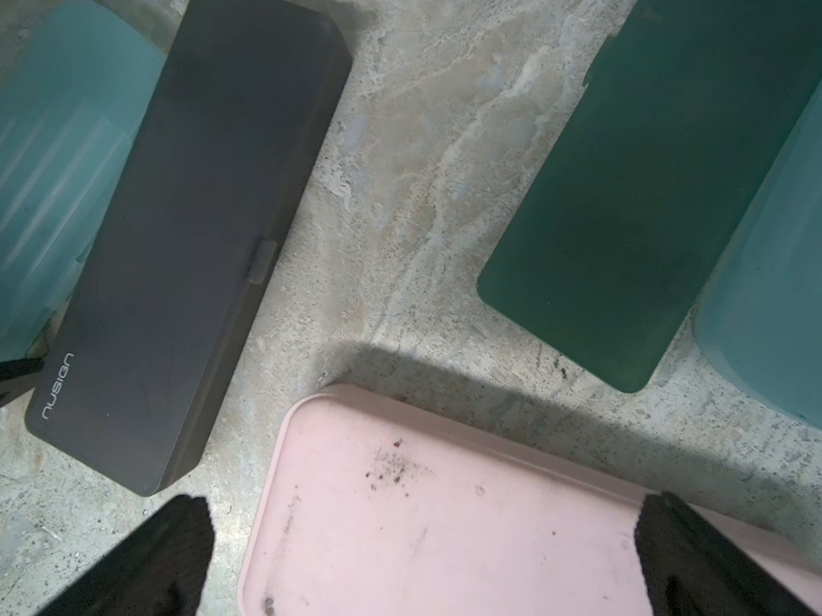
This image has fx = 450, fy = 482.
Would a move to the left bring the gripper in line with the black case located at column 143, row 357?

Yes

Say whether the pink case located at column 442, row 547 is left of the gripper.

No

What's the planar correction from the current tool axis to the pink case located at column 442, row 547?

Right by 0.011 metres; down by 0.065 metres

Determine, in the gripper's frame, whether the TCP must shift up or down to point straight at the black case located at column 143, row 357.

Down

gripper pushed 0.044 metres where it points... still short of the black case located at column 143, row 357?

Yes

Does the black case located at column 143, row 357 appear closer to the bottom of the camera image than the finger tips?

No

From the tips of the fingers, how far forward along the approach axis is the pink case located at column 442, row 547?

0.037 metres

